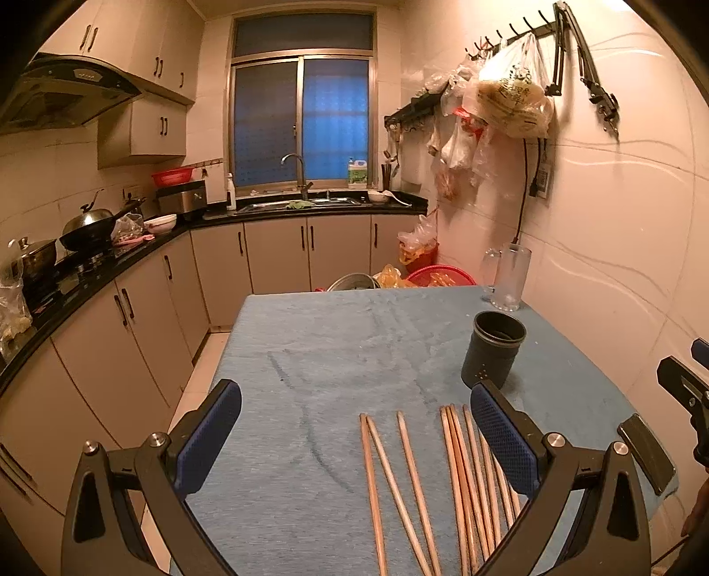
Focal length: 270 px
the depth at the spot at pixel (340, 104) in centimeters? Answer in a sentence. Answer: The image puts the spot at pixel (340, 104) at a depth of 168.1 centimetres.
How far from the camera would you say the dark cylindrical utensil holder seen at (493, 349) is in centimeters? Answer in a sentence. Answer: The distance between the lens and the dark cylindrical utensil holder seen at (493, 349) is 32.2 centimetres.
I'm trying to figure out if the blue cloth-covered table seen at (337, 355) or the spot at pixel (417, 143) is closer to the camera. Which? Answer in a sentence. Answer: The blue cloth-covered table seen at (337, 355) and the spot at pixel (417, 143) differ in depth, and the closer of them is the blue cloth-covered table seen at (337, 355).
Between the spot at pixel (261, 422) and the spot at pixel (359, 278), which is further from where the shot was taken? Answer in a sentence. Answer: When the spot at pixel (359, 278) and the spot at pixel (261, 422) are compared by camera distance, the farther is the spot at pixel (359, 278).
